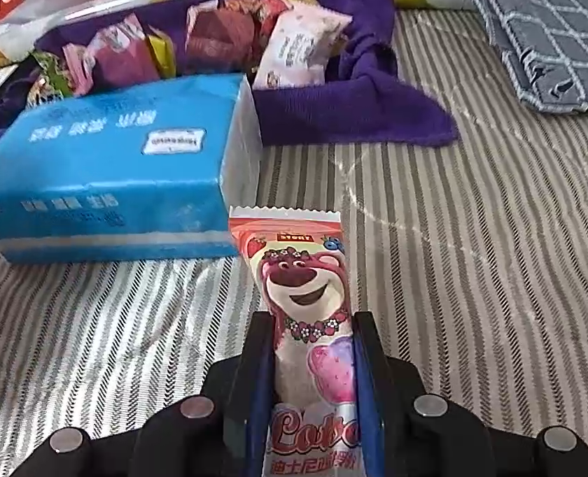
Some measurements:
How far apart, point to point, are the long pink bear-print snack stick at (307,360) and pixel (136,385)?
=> 4.0 inches.
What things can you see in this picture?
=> I can see a gripper holding a bear-print packet, a pack that looks like tissues, several small wrapped snacks on a piece of fabric, and a folded checked cloth, all on a striped cover.
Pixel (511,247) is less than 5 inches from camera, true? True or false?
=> False.
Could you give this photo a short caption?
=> A gripper holds a cartoon-printed snack packet over a striped fabric surface.
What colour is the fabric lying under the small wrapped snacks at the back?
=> It is purple.
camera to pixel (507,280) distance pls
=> 7.2 inches.
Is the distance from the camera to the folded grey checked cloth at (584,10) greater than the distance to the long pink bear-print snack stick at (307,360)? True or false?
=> True.
